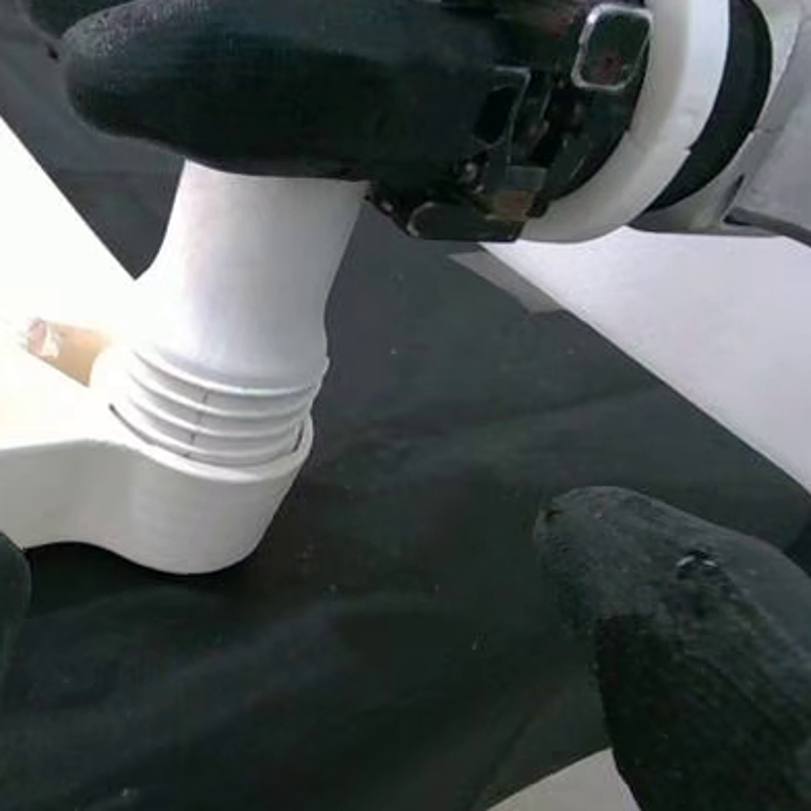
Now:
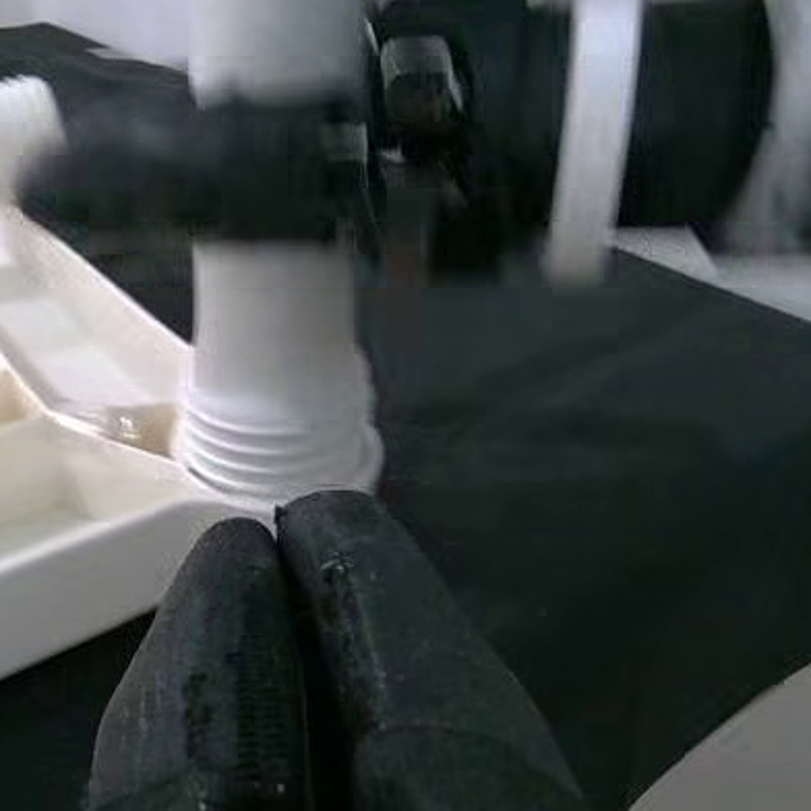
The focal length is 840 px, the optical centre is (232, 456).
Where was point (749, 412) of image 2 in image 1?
[670, 503]
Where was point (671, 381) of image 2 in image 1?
[605, 454]
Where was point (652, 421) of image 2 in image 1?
[587, 488]
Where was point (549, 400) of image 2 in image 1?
[496, 441]
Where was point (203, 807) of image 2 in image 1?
on the gripper
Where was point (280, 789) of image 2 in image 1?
on the gripper
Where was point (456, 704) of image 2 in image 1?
on the gripper
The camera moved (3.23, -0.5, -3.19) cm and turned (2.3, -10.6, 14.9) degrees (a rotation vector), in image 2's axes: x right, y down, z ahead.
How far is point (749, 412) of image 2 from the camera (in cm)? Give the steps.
Same point in image 1: (670, 503)
Lens distortion: small
Without the rotation = (670, 503) rotated by (-2.3, 10.6, -14.9) degrees = (892, 394)
Disparity in x = 892 − 749 = 143 px
Pixels from centre = 892 − 232 = 660 px
Depth = (focal length × move right − pixels from centre × move ahead) ÷ disparity = (840 × 3.23 − 660 × (-3.19)) ÷ 143 = (2713.2 − (-2105.4)) ÷ 143 = 4818.6 ÷ 143 = 33.7 cm
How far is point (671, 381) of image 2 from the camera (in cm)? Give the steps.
Same point in image 1: (605, 454)
Lens distortion: small
Without the rotation = (605, 454) rotated by (-2.3, 10.6, -14.9) degrees = (797, 361)
Disparity in x = 797 − 671 = 126 px
Pixels from centre = 797 − 232 = 565 px
Depth = (focal length × move right − pixels from centre × move ahead) ÷ disparity = (840 × 3.23 − 565 × (-3.19)) ÷ 126 = (2713.2 − (-1802.35)) ÷ 126 = 4515.55 ÷ 126 = 35.8 cm
